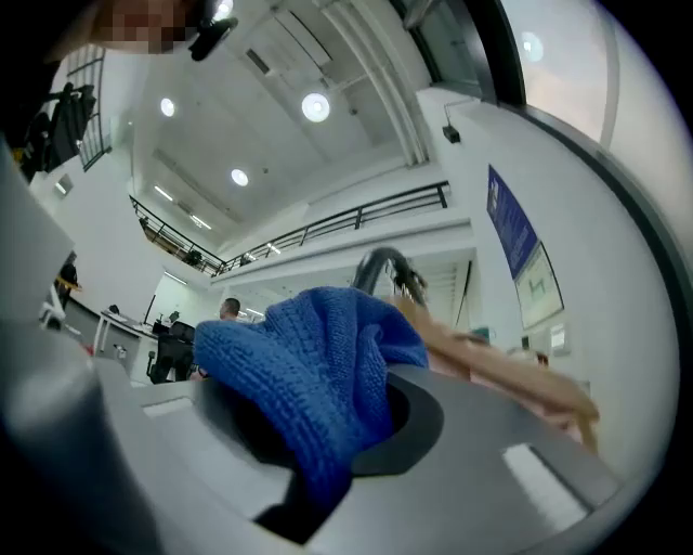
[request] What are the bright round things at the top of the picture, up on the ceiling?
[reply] Ceiling lights
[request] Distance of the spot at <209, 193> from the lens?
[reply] 4.2 m
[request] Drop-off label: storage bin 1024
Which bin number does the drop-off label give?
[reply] Bin 1024
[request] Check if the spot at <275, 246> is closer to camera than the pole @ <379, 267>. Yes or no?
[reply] No
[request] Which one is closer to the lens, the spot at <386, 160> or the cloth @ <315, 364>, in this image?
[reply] The cloth @ <315, 364>
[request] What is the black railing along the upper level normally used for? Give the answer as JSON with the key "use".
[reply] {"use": "keeping people from falling off the upper level"}
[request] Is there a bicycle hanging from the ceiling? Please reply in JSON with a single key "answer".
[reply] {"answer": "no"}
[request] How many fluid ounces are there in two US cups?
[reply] Two US cups hold 16 US fluid ounces.
